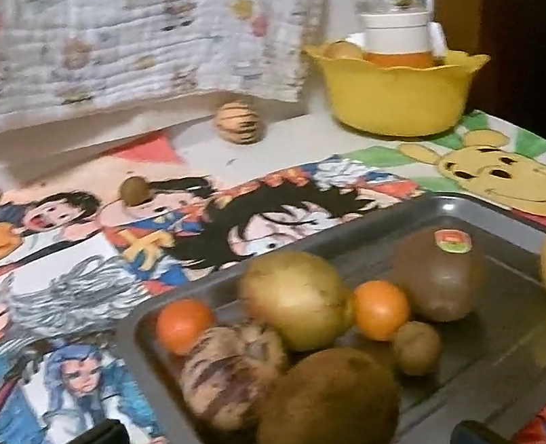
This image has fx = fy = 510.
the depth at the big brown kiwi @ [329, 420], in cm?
17.5 cm.
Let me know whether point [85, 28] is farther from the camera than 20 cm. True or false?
True.
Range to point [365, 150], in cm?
55.6 cm.
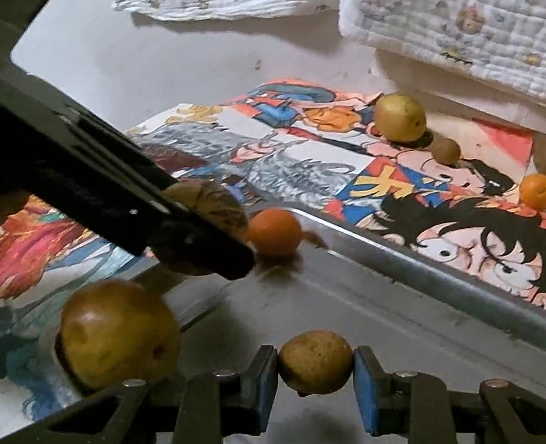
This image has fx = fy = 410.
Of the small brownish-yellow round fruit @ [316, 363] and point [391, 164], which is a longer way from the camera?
Point [391, 164].
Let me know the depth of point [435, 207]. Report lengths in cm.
31.7 cm.
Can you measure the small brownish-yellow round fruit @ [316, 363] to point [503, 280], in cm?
17.4 cm.
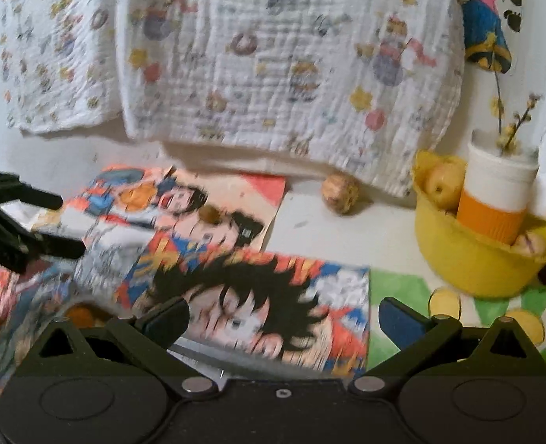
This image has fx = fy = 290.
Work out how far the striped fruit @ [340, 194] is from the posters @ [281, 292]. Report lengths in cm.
16.4 cm.
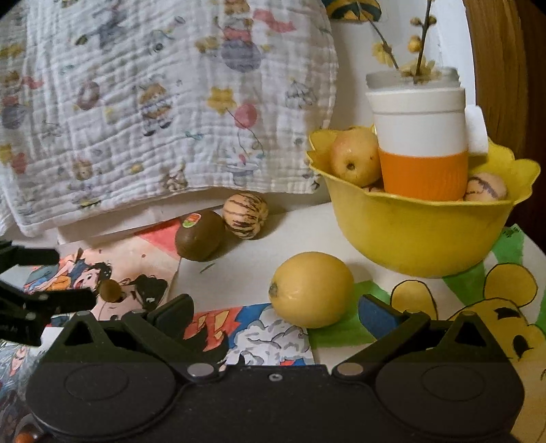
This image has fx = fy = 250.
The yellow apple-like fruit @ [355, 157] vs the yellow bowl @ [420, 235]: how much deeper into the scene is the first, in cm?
5.9 cm.
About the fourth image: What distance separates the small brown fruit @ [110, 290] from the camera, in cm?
24.0 cm.
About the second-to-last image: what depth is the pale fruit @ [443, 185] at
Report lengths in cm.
29.1 cm.
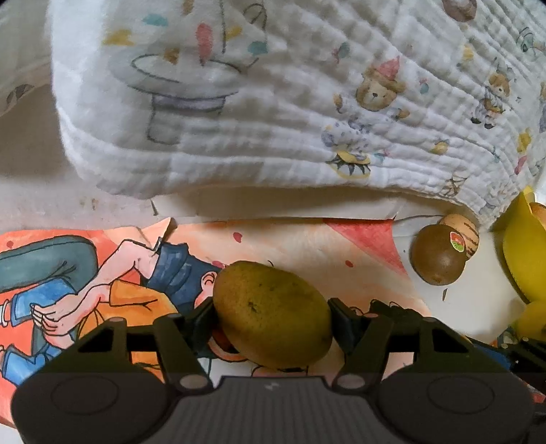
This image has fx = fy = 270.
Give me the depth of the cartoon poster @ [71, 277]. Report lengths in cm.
14.1 cm.
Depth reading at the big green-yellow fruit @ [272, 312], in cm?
11.7 cm.
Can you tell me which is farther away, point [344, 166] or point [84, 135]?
Point [344, 166].
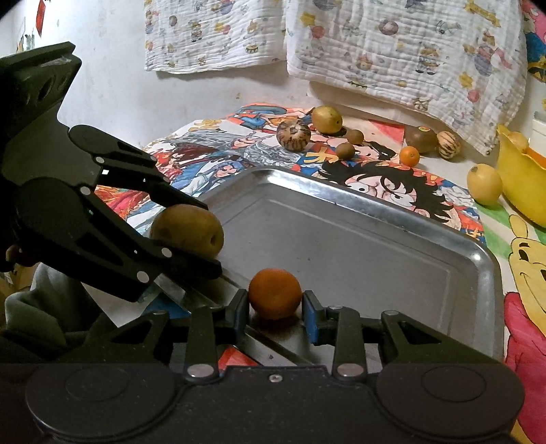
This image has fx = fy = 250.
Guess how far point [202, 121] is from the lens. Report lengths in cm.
45.7 cm.
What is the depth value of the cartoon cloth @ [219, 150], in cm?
37.2 cm.
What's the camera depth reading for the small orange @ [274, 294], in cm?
13.4 cm.
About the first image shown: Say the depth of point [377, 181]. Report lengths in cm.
47.4 cm.
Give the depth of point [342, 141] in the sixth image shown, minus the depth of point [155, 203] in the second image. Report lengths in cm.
27.6 cm.
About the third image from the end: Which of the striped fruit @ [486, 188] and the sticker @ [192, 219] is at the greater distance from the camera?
The sticker.
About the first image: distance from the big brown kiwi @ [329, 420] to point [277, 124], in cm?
51.4 cm.
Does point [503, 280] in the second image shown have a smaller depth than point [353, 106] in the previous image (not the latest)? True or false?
False.
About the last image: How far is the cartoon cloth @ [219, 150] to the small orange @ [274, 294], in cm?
30.0 cm.
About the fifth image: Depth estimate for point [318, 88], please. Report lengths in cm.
10.4 cm.
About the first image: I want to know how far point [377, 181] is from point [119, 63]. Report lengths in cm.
28.6 cm.
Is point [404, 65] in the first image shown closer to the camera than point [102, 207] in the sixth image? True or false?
False.
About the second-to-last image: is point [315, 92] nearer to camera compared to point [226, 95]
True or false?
False.
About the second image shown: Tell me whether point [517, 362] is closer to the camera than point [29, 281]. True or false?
True.
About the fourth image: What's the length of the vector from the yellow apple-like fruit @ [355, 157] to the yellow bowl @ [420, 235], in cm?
9.4 cm.
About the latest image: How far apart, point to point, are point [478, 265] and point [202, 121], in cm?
50.4 cm.
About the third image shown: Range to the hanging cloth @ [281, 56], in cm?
32.6 cm.
